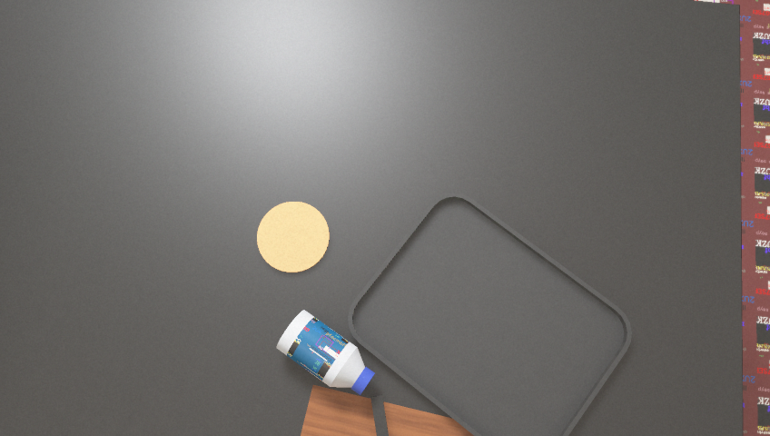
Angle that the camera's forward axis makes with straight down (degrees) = 13
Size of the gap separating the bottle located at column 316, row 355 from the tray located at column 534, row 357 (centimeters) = 0.8
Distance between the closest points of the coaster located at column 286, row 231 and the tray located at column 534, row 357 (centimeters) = 6.5
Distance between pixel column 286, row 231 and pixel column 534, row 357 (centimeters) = 33.9
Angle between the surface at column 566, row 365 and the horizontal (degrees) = 0
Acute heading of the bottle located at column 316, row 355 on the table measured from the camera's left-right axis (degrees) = 35
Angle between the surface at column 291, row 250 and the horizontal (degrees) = 0
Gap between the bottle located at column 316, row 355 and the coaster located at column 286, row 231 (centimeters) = 5.3
